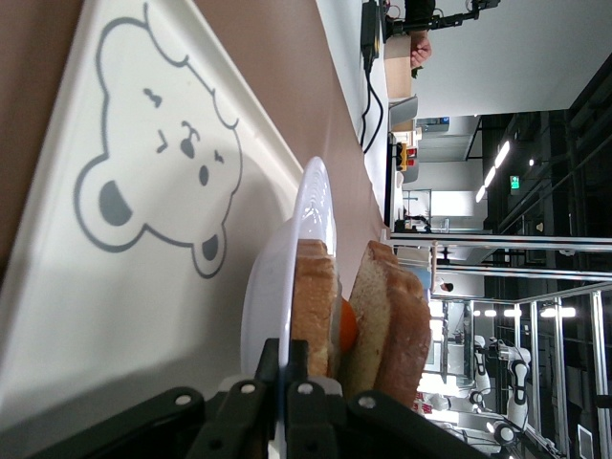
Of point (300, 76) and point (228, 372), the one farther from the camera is point (300, 76).
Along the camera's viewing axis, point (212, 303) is eight inches out.
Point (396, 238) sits fifty-three inches from the camera.
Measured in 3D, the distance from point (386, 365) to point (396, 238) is forty-eight inches.
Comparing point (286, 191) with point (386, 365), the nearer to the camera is point (386, 365).
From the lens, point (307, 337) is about six inches away.
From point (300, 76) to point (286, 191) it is five inches.
